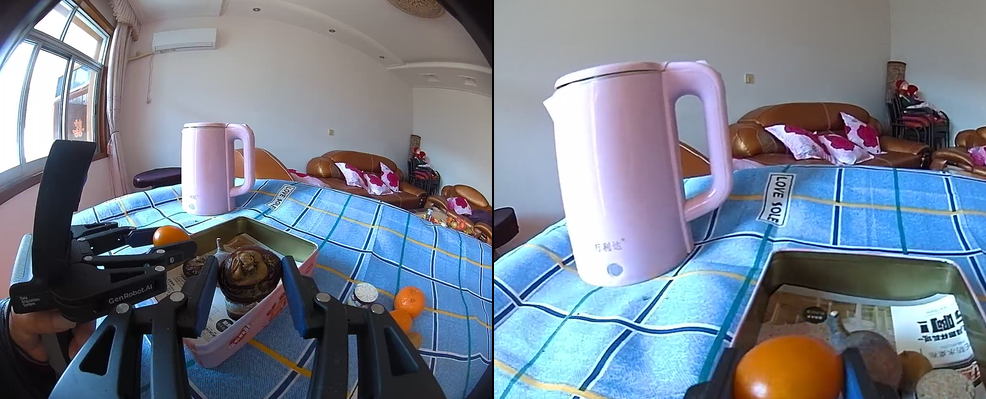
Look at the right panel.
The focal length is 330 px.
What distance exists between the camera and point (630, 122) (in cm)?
28.8

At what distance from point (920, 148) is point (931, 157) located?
16.0 cm

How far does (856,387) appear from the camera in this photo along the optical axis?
0.260ft

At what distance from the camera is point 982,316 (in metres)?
0.14

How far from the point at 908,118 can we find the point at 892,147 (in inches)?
28.98

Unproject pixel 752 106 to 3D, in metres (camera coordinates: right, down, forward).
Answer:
(0.086, -0.828, 2.804)

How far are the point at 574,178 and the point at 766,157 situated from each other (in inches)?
80.12

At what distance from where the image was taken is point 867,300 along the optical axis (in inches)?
9.57

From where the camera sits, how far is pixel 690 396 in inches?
3.24

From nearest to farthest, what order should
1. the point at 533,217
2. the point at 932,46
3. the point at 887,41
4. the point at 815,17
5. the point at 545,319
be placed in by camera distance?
the point at 545,319
the point at 533,217
the point at 815,17
the point at 932,46
the point at 887,41

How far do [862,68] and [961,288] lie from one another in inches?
160.17

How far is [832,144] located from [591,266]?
7.971 feet

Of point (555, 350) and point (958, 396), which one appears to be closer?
point (958, 396)

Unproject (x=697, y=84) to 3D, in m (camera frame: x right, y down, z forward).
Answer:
(-0.044, -0.116, 0.314)

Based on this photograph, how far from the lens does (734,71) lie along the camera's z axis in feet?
8.62

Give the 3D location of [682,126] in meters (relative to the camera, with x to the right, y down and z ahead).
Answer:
(-0.438, -0.565, 2.449)

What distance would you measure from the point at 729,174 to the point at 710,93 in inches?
3.52

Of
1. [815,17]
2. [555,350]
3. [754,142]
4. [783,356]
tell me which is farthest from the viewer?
[815,17]

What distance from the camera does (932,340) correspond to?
185 mm

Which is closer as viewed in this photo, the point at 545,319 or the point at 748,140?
the point at 545,319

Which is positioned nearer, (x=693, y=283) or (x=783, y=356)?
(x=783, y=356)

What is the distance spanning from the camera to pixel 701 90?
31.7 cm

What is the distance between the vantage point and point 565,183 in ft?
0.97
